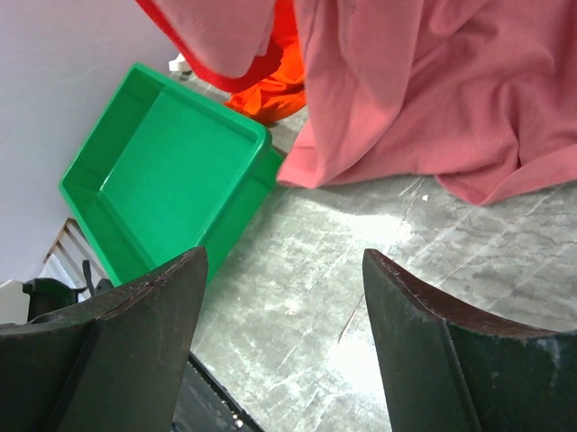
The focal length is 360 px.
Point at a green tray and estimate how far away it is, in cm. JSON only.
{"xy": [154, 172], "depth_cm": 55.1}
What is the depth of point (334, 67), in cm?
25.0
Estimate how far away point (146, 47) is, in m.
0.63
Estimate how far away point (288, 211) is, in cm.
38.7
